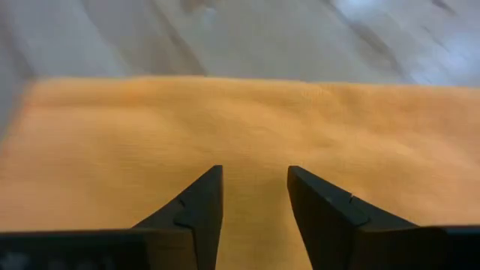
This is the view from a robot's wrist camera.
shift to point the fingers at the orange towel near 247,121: left by 0.6 centimetres and up by 1.5 centimetres
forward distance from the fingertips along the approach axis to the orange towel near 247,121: 3.4 centimetres
